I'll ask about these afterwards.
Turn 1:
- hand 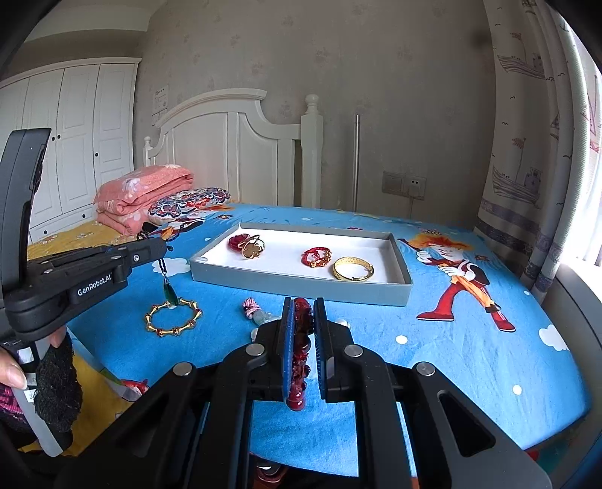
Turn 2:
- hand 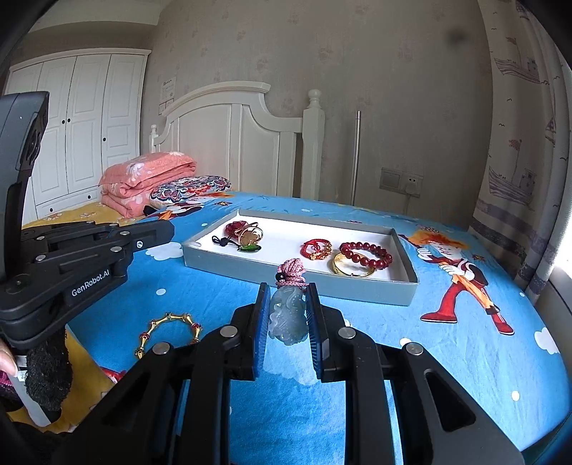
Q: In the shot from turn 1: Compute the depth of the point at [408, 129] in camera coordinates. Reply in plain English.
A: It's 0.738 metres away.
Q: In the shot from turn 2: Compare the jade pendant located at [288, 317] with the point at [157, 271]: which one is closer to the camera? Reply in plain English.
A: Pretty sure it's the jade pendant located at [288, 317].
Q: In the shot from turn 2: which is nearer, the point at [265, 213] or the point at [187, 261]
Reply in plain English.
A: The point at [187, 261] is the nearer one.
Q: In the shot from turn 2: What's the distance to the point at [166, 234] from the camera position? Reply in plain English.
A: Close to 0.157 metres.
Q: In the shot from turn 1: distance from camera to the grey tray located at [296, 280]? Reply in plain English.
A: Estimated at 0.269 metres.
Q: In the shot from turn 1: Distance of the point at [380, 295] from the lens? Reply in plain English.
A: Depth: 0.257 metres.
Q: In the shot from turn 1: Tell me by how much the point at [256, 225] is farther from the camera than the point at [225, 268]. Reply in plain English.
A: That's about 0.155 metres.
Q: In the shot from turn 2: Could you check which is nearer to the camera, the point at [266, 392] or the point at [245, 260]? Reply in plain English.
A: Going with the point at [266, 392].
